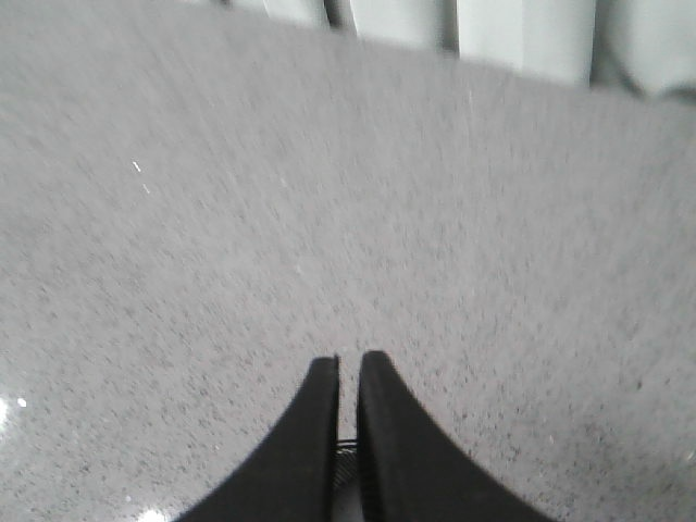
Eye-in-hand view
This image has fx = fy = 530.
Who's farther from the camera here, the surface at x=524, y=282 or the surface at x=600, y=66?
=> The surface at x=600, y=66.
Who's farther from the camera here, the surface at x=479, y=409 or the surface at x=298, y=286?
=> The surface at x=298, y=286.
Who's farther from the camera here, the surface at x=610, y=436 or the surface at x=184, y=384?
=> The surface at x=184, y=384.
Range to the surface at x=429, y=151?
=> About 49.8 centimetres.
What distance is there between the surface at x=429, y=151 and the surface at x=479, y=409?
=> About 23.9 centimetres.
